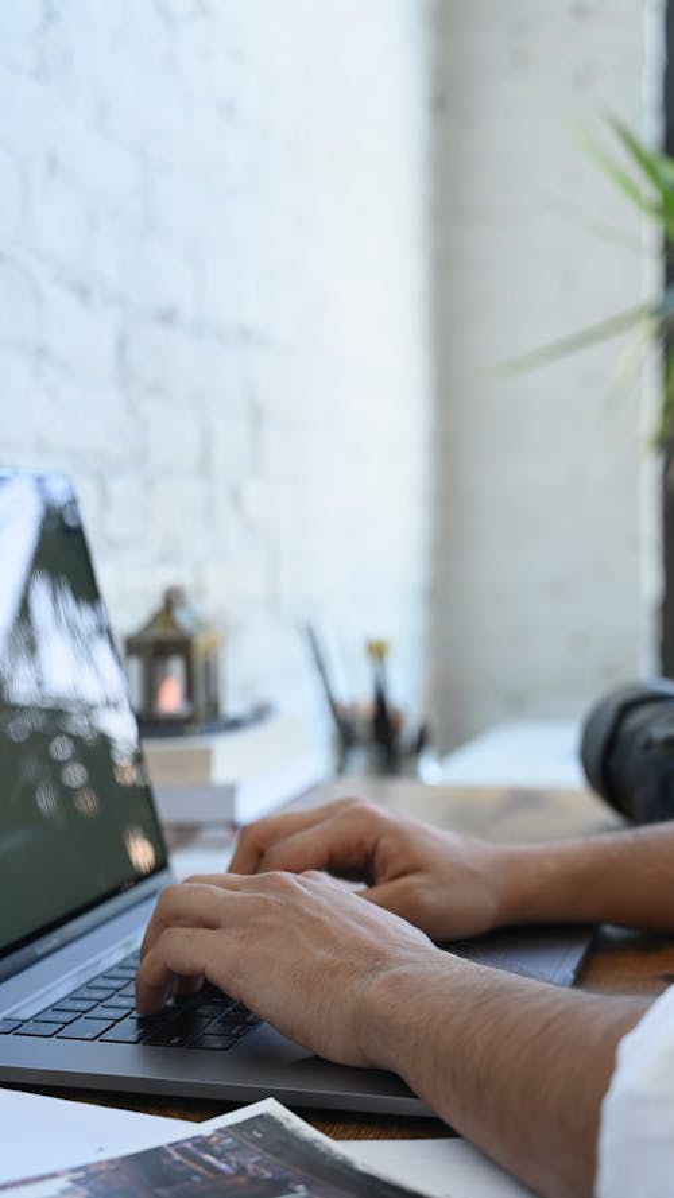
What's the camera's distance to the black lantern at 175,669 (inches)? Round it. 76 in.
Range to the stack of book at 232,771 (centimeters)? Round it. 180 cm.
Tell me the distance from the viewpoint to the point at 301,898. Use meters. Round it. 1.23 m.
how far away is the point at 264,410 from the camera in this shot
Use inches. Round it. 102 in.
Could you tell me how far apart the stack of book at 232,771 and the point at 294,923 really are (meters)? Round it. 0.59 m.
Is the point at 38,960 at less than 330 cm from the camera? Yes.
